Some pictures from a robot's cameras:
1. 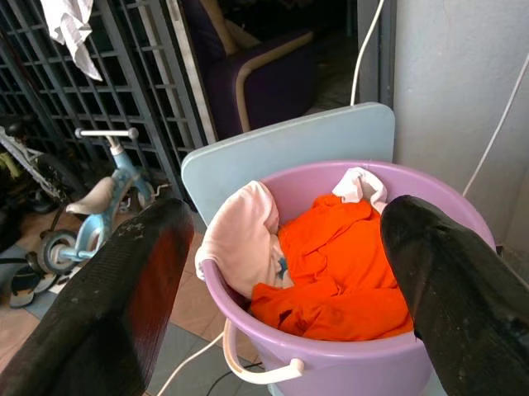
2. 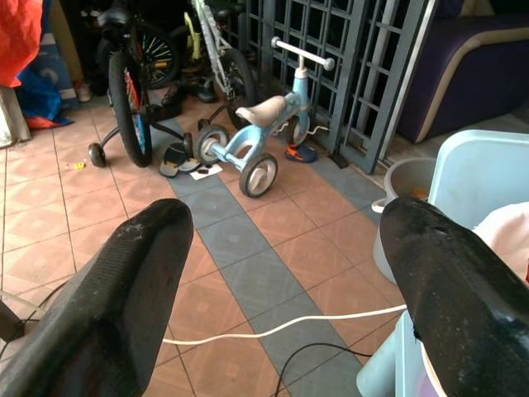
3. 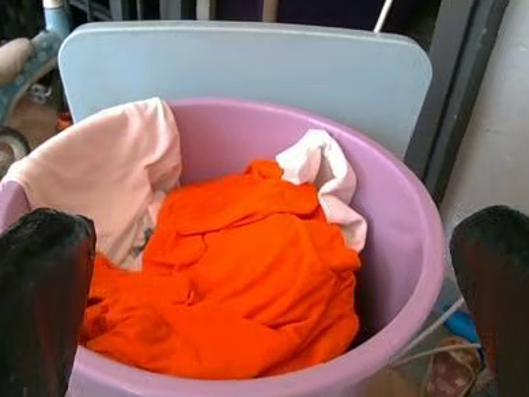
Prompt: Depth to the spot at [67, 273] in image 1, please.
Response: 1310 millimetres, roughly.

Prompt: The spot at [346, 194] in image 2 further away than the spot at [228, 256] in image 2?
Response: Yes

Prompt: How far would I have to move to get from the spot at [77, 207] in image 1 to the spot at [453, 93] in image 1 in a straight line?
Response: roughly 1254 millimetres

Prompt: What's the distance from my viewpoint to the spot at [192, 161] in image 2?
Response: Maybe 1412 millimetres.

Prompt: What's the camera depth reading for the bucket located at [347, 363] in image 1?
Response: 278 millimetres or so.

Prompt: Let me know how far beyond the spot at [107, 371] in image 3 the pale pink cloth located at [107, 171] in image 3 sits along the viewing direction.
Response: Depth difference is 218 millimetres.

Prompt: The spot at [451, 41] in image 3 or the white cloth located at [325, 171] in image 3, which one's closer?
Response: The white cloth located at [325, 171] in image 3 is in front.

